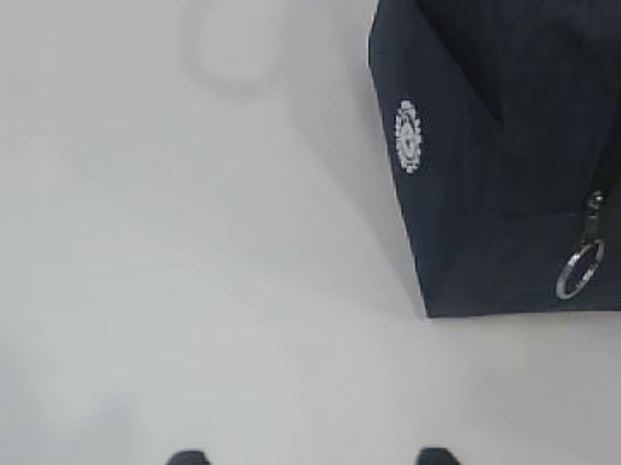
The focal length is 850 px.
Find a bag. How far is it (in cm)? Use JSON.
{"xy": [573, 50], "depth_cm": 29.6}
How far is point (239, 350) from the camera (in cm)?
41.6
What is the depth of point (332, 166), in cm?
48.8
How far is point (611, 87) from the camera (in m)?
0.303
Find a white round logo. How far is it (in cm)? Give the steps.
Pixel: (407, 125)
Opposite edges: (408, 101), (408, 173)
Apparent size = 173 − 101 = 72 px
Actual size ≈ 3.4 cm
Depth = focal length × actual size / apparent size = 850 × 3.4 / 72 = 40.1 cm
